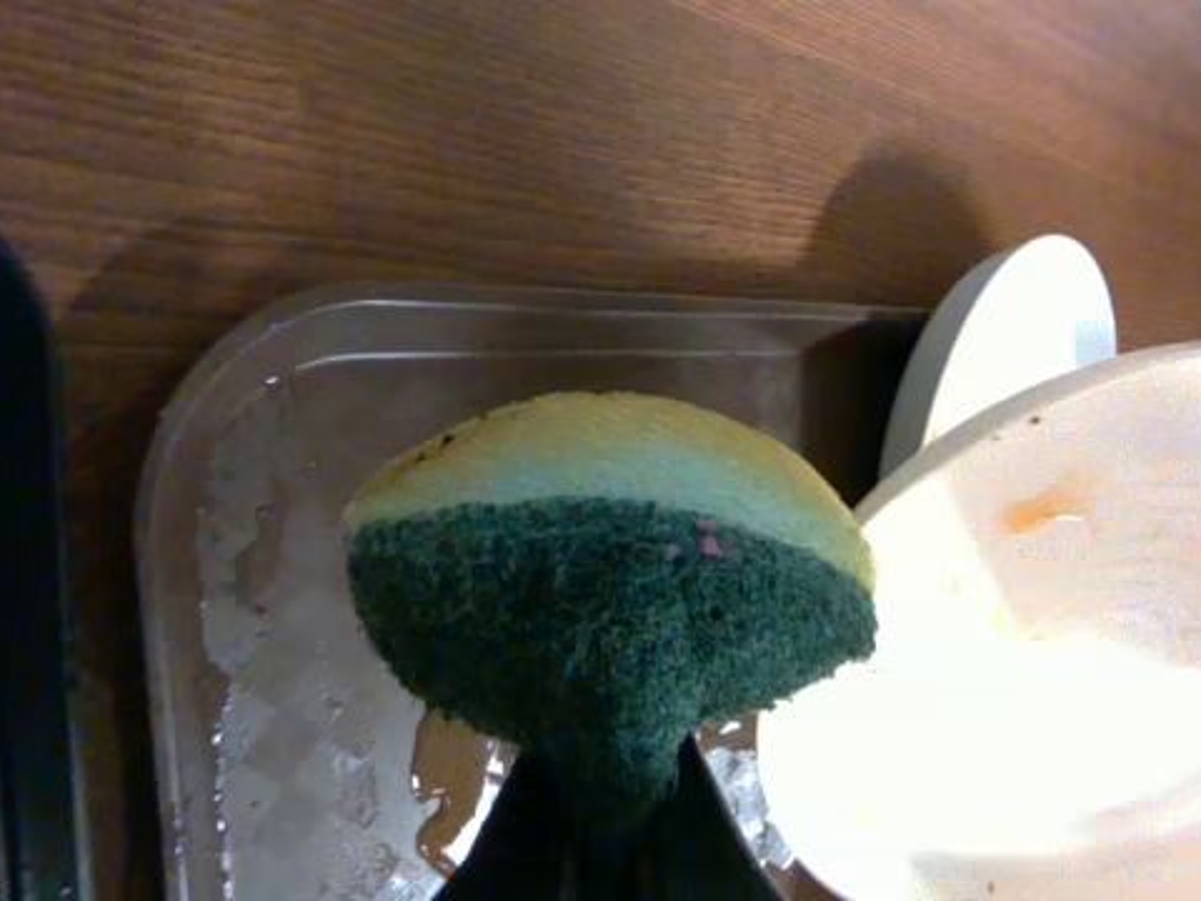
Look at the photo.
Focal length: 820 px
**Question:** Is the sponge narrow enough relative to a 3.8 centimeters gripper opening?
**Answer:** no

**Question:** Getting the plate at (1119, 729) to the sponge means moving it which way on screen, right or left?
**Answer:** left

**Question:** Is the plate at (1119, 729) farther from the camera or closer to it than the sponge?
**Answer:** farther

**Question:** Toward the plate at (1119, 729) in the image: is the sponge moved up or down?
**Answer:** down

